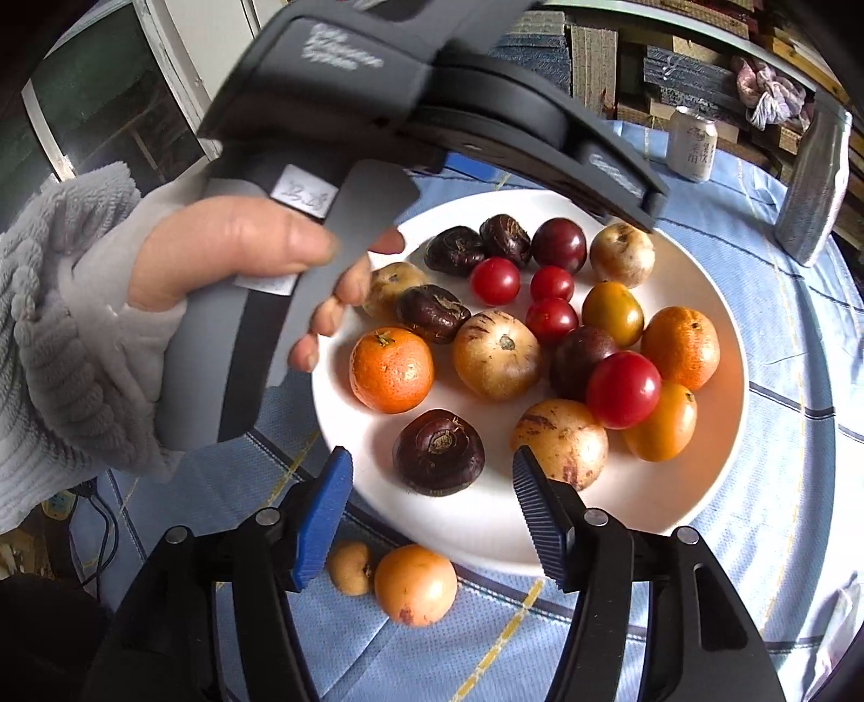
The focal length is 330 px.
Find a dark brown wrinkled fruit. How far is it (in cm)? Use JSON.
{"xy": [439, 454], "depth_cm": 14.6}
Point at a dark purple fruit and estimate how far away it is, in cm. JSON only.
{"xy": [505, 240], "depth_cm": 20.3}
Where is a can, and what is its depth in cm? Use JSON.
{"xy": [682, 154], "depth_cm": 25.4}
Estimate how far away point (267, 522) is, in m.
0.071
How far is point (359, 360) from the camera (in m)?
0.165
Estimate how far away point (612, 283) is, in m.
0.161
